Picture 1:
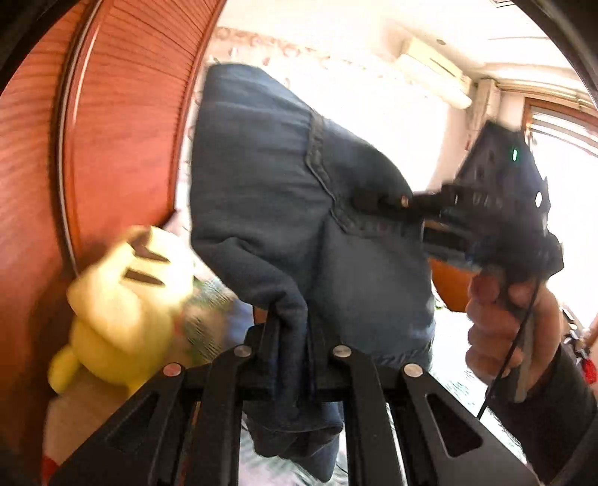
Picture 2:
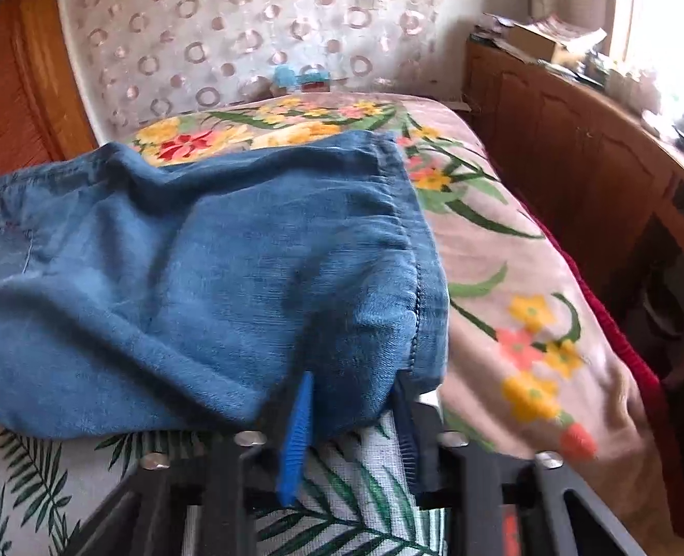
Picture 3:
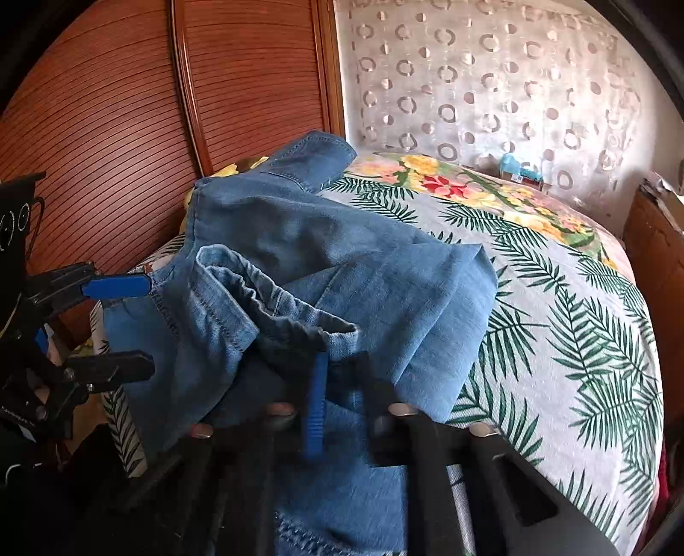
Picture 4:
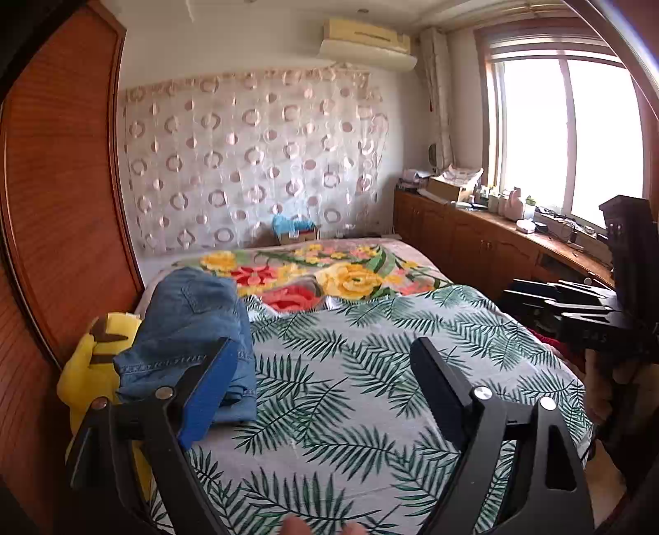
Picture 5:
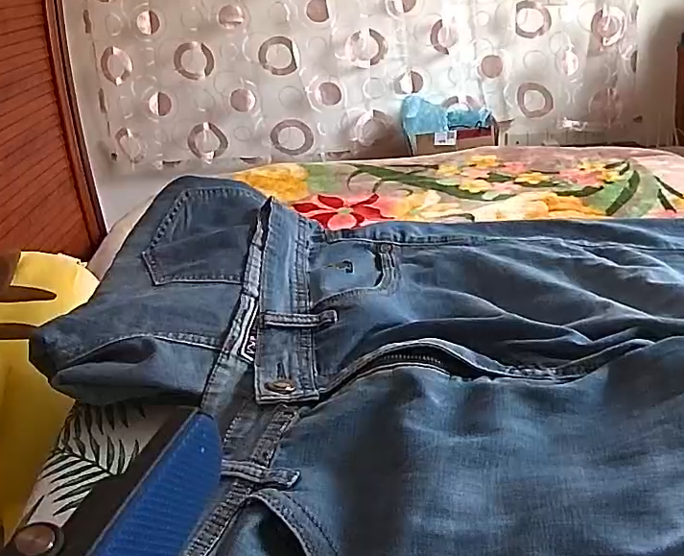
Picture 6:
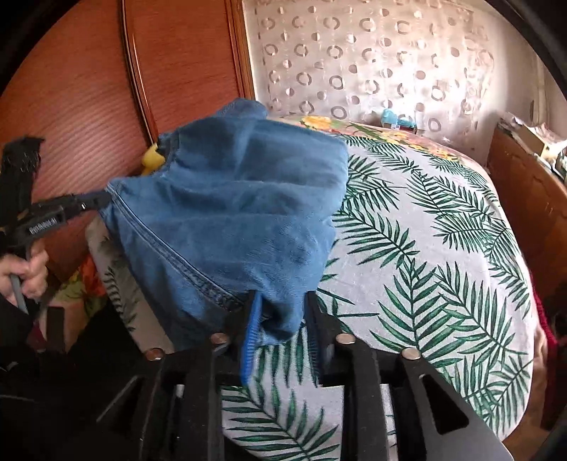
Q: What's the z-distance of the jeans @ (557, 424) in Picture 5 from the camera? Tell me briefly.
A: I'd say 294 millimetres.
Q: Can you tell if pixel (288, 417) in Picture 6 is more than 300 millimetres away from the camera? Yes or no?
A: No.
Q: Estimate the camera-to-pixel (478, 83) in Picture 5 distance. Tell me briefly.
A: Approximately 2007 millimetres.
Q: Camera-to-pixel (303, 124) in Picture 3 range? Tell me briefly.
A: It's roughly 952 millimetres from the lens.
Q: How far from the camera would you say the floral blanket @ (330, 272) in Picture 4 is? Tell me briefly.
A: Its depth is about 1174 millimetres.
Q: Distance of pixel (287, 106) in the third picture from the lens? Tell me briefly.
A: Roughly 845 millimetres from the viewpoint.
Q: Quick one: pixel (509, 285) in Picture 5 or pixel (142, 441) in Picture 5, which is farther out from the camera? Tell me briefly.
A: Pixel (509, 285) in Picture 5 lies farther out.
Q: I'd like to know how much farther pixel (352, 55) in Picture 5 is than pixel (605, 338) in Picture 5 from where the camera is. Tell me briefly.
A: Roughly 1637 millimetres farther from the camera.
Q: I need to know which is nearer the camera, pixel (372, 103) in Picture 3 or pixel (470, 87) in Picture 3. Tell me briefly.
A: Closer: pixel (470, 87) in Picture 3
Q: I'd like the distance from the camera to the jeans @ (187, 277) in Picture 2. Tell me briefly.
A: The camera is 154 millimetres from the jeans @ (187, 277) in Picture 2.
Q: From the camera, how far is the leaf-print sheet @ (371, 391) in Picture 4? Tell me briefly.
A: It's 315 millimetres away.
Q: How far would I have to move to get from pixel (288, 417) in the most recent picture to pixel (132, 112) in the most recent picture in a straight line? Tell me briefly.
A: Roughly 980 millimetres.
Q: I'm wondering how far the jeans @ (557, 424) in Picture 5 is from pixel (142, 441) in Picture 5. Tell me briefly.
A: ~254 millimetres
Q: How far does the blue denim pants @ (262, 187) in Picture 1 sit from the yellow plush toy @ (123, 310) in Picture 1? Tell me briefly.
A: That's roughly 332 millimetres.
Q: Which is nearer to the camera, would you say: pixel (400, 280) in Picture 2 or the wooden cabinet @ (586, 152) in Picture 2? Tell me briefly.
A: Pixel (400, 280) in Picture 2 is nearer.
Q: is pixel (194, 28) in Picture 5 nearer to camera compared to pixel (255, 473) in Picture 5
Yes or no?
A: No.
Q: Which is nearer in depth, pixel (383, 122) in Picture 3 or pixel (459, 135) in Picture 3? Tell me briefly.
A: Pixel (459, 135) in Picture 3 is nearer the lens.
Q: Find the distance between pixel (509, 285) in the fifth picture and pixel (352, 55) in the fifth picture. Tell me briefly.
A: About 1736 millimetres, straight-line.
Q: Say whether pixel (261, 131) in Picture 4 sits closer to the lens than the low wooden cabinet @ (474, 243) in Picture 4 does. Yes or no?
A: No.
